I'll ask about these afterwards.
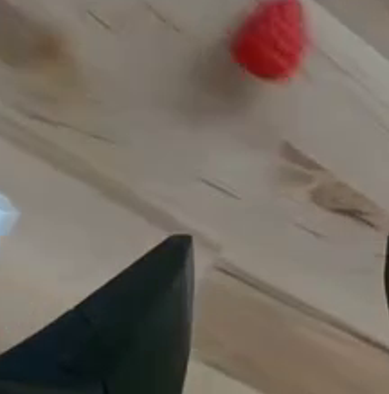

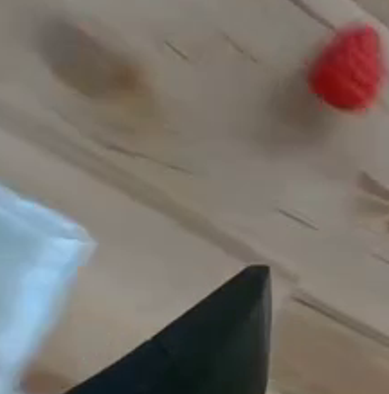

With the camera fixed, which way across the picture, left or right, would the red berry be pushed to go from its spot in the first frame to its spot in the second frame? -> Right
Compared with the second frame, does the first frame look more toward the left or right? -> Right
